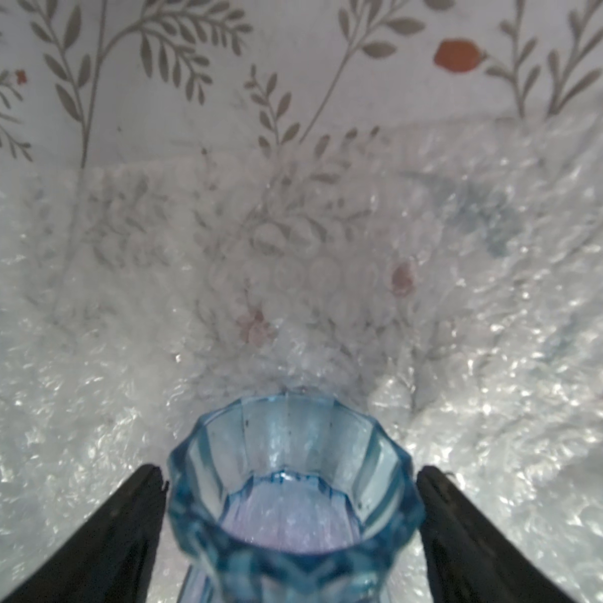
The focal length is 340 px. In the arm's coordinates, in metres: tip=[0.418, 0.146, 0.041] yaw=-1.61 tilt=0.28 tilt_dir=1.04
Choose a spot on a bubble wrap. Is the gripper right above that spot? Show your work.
Bubble wrap: at (519, 287)
Where the gripper would land: (309, 423)
Offset right in the picture ≈ 0.056 m
Offset up in the picture ≈ 0.052 m
Picture right, in the arm's axes = (cos(yaw), sin(yaw)) = (cos(-1.61), sin(-1.61)) = (-0.039, -0.999)
Picture up, in the arm's axes = (-sin(yaw), cos(yaw)) = (0.999, -0.039)
Move = offset right × picture right + offset up × picture up = 0.056 × (-0.039, -0.999) + 0.052 × (0.999, -0.039) = (0.050, -0.058) m
Goal = tip + move = (0.418, 0.146) + (0.050, -0.058) = (0.468, 0.088) m
Distance to move = √(0.050² + (-0.058)²) = 0.077 m
Lined up (within 0.02 m)? 0.077 ≥ 0.02, so no
